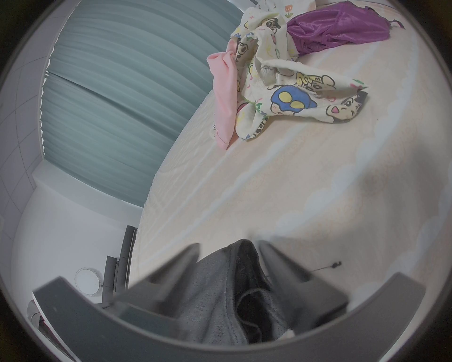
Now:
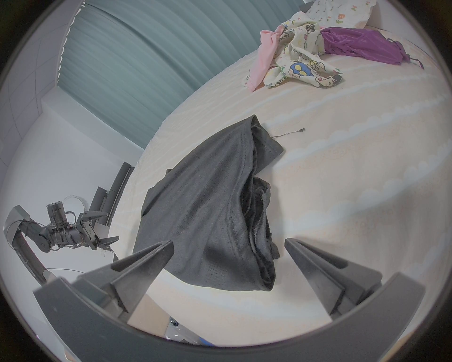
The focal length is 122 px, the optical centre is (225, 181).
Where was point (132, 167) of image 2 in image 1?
[136, 229]
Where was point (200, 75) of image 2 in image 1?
[175, 123]
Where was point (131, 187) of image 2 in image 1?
[136, 266]
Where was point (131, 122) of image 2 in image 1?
[123, 185]
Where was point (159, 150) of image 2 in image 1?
[151, 225]
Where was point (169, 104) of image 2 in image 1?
[154, 160]
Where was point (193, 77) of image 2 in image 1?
[169, 128]
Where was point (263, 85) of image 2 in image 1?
[238, 137]
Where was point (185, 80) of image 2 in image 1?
[162, 133]
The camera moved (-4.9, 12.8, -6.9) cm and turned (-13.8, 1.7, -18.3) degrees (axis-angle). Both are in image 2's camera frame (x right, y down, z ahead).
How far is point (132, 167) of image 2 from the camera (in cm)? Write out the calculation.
In image 1: (136, 229)
Lens distortion: too large to triangulate
Estimated depth ≈ 200.7 cm
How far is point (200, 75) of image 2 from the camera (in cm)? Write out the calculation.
In image 1: (175, 123)
Lens distortion: too large to triangulate
Estimated depth ≈ 114.4 cm
